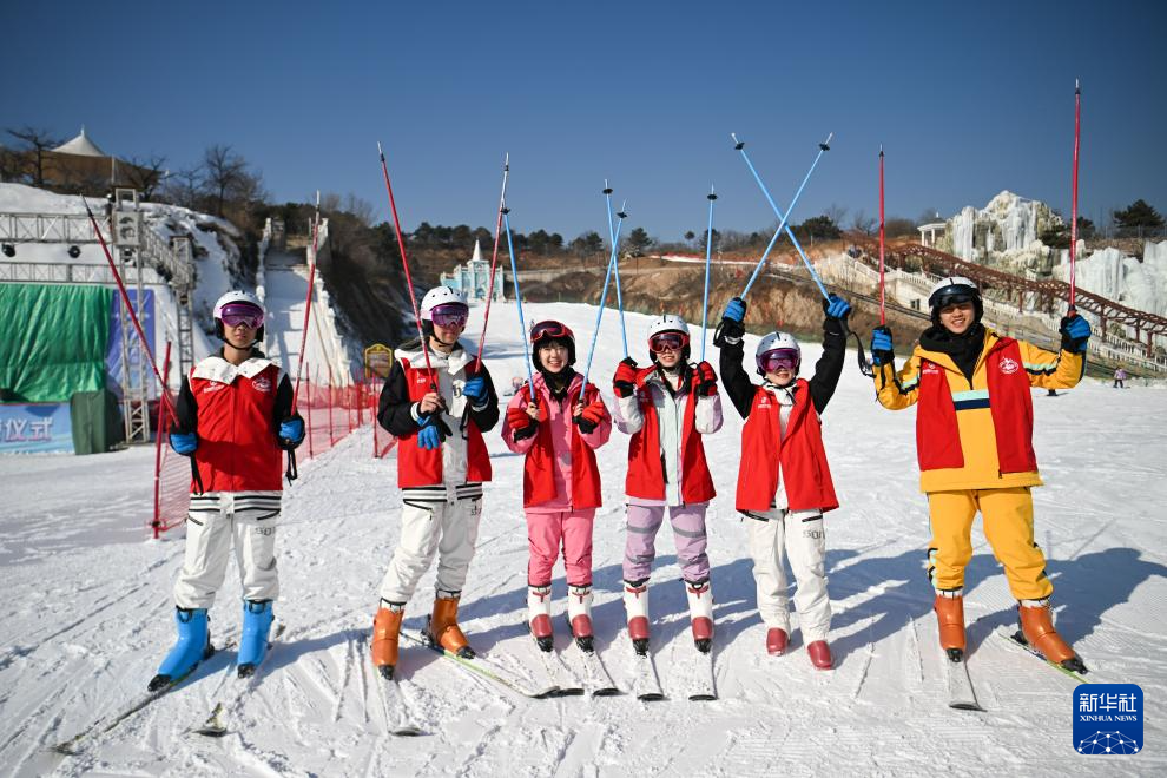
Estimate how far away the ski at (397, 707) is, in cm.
336.3
